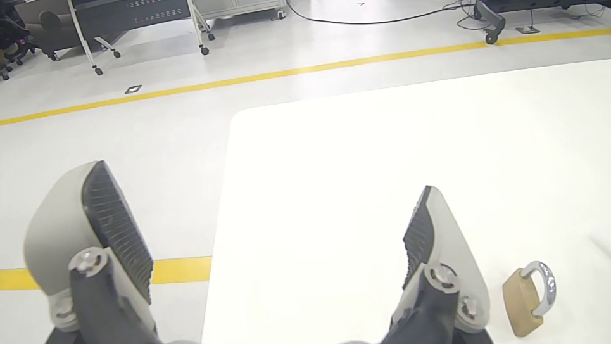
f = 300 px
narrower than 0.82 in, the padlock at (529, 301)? no
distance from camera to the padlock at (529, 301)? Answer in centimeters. about 23.5 cm
